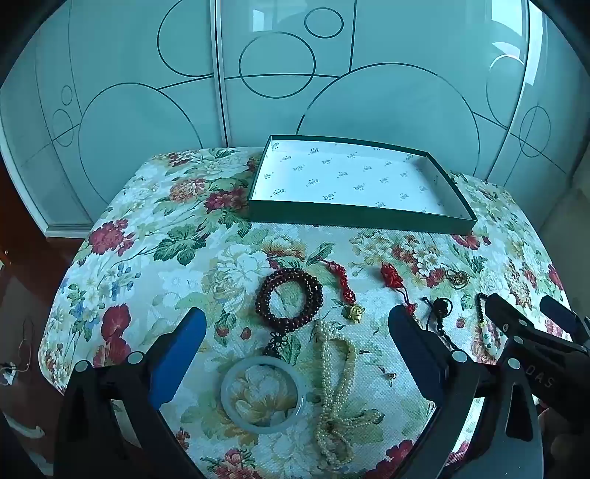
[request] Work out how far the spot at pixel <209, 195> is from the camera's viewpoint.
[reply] 32.2 centimeters
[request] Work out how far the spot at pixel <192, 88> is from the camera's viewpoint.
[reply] 35.8 centimeters
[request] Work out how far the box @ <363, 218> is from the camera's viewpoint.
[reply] 27.0 centimeters
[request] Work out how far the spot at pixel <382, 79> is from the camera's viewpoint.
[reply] 33.5 centimeters
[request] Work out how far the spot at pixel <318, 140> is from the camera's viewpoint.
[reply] 39.6 centimeters
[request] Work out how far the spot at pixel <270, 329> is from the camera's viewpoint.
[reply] 19.7 centimeters
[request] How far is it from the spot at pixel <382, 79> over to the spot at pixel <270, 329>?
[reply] 47.5 centimeters
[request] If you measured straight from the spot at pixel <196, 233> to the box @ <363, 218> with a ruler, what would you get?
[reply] 21.2 centimeters
